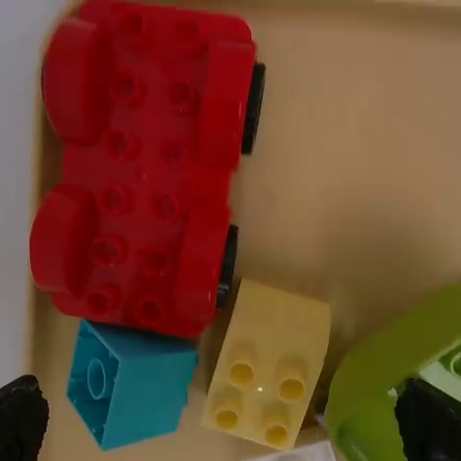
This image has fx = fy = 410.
Estimate how far the pale yellow block located at (276,340) lies from the blue block located at (131,376) in the physical scene. (Unit: mm)
Answer:
47mm.
How wide must the gripper open to fit around the blue block located at (131,376)? (Unit: mm)
Answer:
42mm.
Teleop here, how wide is the pale yellow block located at (276,340) so I can set the jaws? (Unit: mm)
Answer:
32mm.
Estimate how far from the lens the blue block located at (131,376) is. (Unit: mm)
Answer:
124mm.
